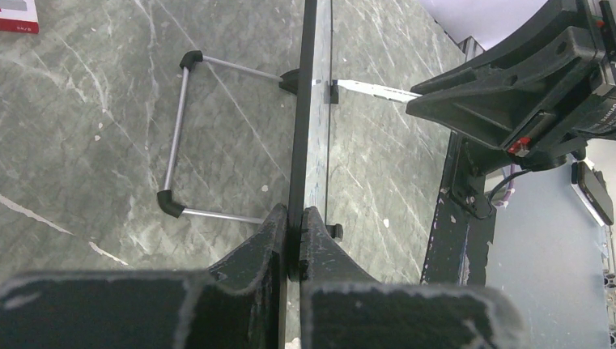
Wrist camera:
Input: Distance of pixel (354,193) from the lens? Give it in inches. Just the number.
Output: 15.7
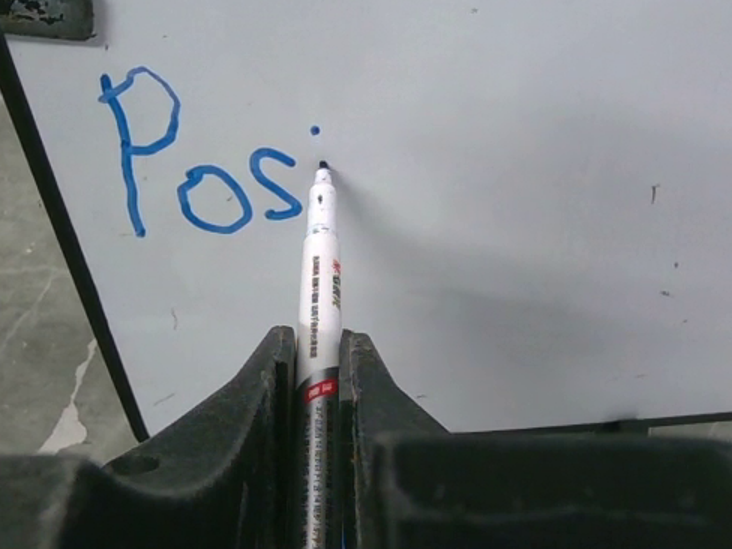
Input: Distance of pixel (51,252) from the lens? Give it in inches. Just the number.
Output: 12.6
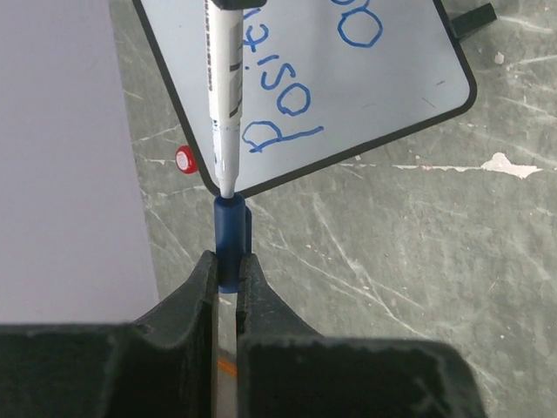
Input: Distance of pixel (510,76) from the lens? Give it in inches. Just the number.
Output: 11.6
